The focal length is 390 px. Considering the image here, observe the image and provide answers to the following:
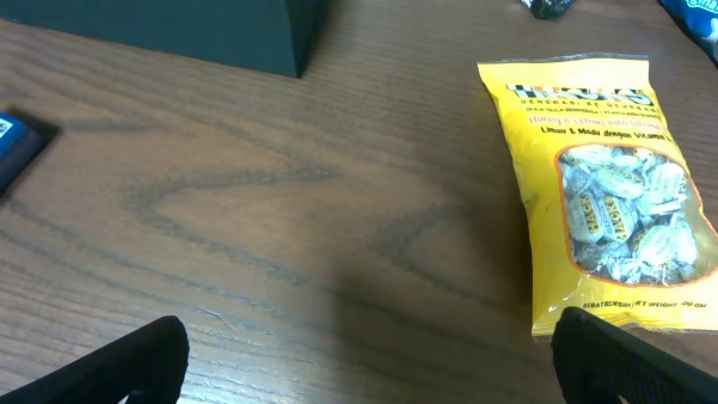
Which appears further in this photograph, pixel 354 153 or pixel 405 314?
pixel 354 153

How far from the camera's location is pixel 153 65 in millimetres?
244

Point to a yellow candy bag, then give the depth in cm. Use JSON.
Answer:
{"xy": [606, 199], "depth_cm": 19.5}

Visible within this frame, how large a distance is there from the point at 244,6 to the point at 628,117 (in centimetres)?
22.2

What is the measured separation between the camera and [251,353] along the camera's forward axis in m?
0.188

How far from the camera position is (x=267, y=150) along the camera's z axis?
227 mm

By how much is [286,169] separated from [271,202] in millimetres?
22

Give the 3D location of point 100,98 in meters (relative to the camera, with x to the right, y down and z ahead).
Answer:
(-0.156, -0.063, 0.234)

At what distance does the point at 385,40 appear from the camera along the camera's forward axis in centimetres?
26.2

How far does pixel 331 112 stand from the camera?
0.238 meters

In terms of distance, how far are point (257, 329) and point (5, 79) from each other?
0.218 metres

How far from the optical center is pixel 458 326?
0.647ft

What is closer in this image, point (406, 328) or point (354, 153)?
point (406, 328)

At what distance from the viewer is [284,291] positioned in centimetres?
19.9

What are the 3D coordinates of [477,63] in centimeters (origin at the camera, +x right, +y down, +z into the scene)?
(8.0, -9.3, 25.8)

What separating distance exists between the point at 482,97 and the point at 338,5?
0.120 metres

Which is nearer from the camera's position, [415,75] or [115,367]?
[115,367]

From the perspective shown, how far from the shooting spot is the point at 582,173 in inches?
7.79
